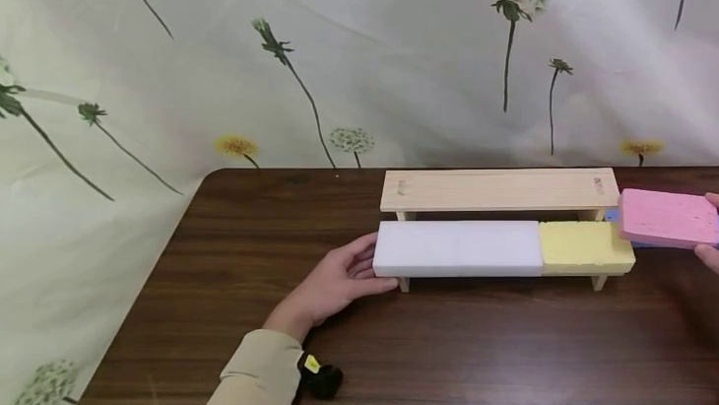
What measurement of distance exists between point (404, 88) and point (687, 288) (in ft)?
1.54

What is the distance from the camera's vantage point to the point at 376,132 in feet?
2.32

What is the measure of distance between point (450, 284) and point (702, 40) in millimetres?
454

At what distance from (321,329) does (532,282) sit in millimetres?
270

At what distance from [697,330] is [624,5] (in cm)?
43.2

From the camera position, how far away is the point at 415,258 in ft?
1.86

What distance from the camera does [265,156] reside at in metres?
0.80

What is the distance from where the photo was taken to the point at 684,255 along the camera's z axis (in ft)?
1.90

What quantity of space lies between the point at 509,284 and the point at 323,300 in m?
0.23

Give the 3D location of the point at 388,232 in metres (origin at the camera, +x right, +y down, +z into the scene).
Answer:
(0.035, 0.041, 0.589)

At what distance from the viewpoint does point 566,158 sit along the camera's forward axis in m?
0.69

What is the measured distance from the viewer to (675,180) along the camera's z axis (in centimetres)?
69.3

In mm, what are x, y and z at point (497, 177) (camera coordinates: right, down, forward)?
(174, -34, 588)

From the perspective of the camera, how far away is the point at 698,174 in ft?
2.27

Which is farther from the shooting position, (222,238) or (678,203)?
(222,238)

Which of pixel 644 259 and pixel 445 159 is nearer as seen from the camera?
pixel 644 259

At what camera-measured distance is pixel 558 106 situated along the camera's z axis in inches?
23.33

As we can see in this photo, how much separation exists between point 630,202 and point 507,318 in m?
0.22

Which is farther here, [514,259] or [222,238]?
[222,238]

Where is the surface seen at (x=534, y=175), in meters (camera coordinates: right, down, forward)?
(0.220, -0.036, 0.571)

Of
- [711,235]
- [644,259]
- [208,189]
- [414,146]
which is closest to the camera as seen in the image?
[711,235]

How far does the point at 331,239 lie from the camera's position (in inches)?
27.77

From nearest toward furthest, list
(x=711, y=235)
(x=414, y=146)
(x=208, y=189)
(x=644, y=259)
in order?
(x=711, y=235)
(x=644, y=259)
(x=414, y=146)
(x=208, y=189)
